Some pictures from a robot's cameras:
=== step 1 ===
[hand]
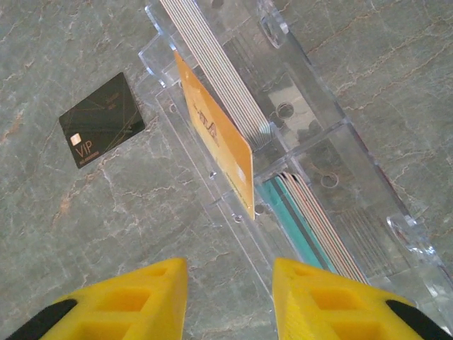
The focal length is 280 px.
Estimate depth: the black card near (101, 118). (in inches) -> From where the picture was taken, the black card near (101, 118) is about 9.6 inches away.
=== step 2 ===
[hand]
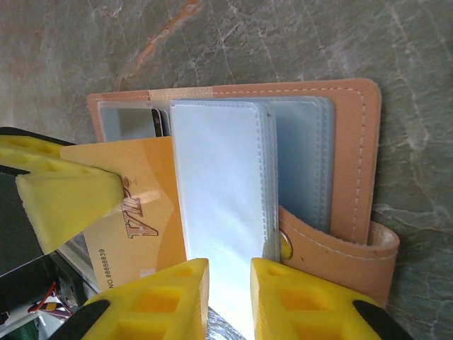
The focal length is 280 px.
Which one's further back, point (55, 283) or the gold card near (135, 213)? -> Looking at point (55, 283) and the gold card near (135, 213), the one further back is point (55, 283).
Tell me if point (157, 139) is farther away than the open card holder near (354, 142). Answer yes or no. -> yes
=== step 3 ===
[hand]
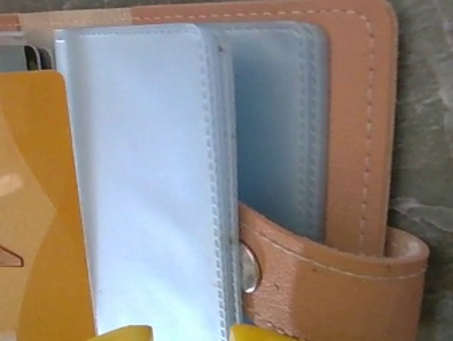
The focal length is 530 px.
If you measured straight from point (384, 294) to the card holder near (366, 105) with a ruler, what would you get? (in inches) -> The distance separating point (384, 294) and the card holder near (366, 105) is roughly 1.3 inches.
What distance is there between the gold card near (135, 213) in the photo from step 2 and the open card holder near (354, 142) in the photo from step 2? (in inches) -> The distance separating the gold card near (135, 213) in the photo from step 2 and the open card holder near (354, 142) in the photo from step 2 is roughly 4.0 inches.
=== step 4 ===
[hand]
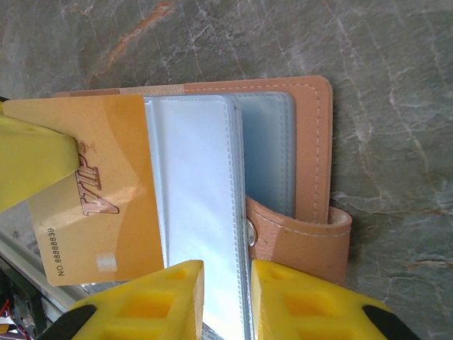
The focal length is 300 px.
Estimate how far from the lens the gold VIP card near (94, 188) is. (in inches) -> By my estimate, the gold VIP card near (94, 188) is 4.9 inches from the camera.
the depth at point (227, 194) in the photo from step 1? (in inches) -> The camera sees point (227, 194) in the photo from step 1 at a depth of 8.3 inches.
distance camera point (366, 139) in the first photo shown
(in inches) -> Along the camera's viewing axis, point (366, 139) in the first photo shown is 6.9 inches out.
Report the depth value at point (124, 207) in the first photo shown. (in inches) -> Looking through the camera, point (124, 207) in the first photo shown is about 9.6 inches away.
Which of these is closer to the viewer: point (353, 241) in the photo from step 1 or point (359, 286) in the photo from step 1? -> When point (353, 241) in the photo from step 1 and point (359, 286) in the photo from step 1 are compared by distance to the camera, the closer is point (359, 286) in the photo from step 1.
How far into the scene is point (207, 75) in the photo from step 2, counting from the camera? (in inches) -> By my estimate, point (207, 75) in the photo from step 2 is 4.4 inches from the camera.
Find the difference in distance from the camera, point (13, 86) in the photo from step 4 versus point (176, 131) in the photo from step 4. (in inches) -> The distance from the camera to point (13, 86) in the photo from step 4 exceeds that to point (176, 131) in the photo from step 4 by 5.1 inches.
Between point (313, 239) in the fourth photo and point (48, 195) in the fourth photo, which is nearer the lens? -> In the comparison between point (48, 195) in the fourth photo and point (313, 239) in the fourth photo, the closer to the camera is point (313, 239) in the fourth photo.
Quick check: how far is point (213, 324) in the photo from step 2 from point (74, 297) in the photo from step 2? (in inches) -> The 3D distance between point (213, 324) in the photo from step 2 and point (74, 297) in the photo from step 2 comes to 11.2 inches.
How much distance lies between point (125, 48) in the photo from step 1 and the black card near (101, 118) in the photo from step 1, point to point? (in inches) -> Straight-line distance, point (125, 48) in the photo from step 1 to the black card near (101, 118) in the photo from step 1: 2.5 inches.
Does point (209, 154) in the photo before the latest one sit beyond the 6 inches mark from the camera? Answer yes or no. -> no
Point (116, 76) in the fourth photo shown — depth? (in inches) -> The distance from the camera to point (116, 76) in the fourth photo shown is 5.9 inches.
